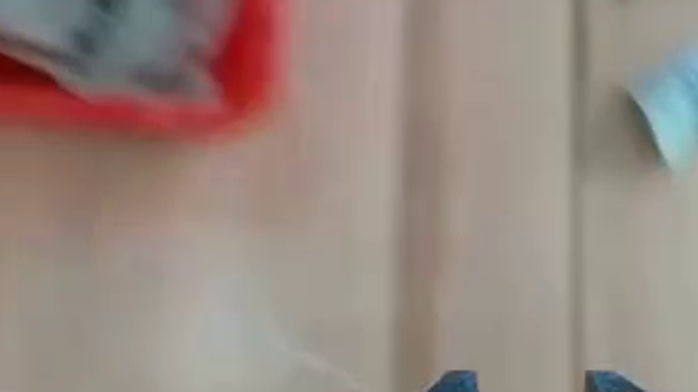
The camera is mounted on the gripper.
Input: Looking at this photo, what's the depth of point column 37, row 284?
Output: 185 mm
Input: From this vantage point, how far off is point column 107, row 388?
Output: 180 mm
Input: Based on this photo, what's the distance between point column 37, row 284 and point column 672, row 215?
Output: 152 mm
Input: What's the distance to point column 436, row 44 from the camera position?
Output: 200 mm
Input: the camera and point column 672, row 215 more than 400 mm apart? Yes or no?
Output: No
